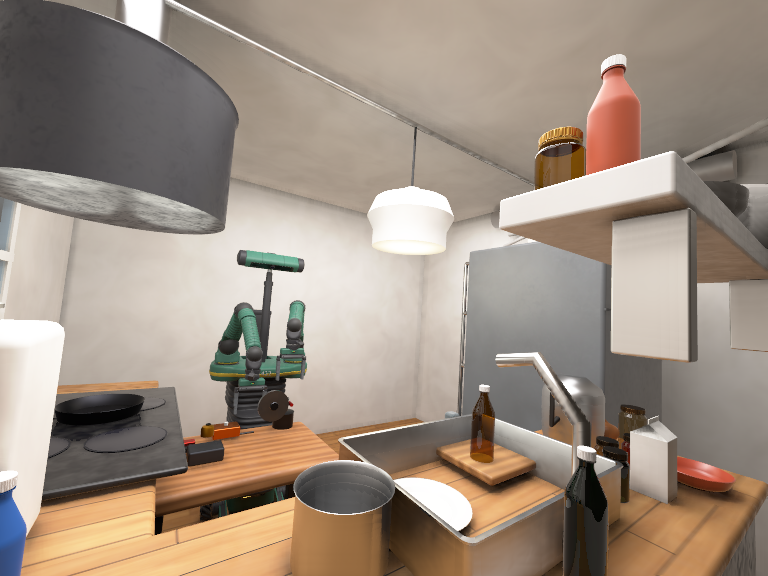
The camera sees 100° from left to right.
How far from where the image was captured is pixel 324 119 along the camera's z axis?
2085 mm

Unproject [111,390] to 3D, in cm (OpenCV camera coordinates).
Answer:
(-138.5, 52.1, 164.3)

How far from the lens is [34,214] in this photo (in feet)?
5.80

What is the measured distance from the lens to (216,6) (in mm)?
1338

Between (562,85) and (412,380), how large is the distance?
11.763ft

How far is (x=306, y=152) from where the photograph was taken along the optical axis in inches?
100.14

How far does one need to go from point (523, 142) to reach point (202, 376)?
10.712 ft

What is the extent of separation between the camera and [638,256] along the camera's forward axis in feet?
1.35

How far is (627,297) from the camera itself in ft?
1.36

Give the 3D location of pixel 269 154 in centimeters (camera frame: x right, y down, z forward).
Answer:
(-92.8, -108.2, 261.9)

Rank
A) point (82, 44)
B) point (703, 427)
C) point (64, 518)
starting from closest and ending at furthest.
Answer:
point (64, 518) → point (82, 44) → point (703, 427)

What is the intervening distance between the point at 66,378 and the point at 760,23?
14.444ft

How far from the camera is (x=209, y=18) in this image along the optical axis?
134.5 cm

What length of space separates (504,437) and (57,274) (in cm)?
300.8

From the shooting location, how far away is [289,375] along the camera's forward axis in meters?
2.00

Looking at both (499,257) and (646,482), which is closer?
(646,482)

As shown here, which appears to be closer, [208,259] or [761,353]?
[761,353]

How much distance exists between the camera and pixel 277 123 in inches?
85.28

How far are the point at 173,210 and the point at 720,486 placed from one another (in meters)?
1.97

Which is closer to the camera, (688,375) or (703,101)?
(703,101)

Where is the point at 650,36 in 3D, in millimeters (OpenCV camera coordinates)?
(1108, -1046, 1343)

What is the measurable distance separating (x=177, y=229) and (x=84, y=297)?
70.03 inches

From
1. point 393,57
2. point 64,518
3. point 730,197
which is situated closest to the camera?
point 730,197
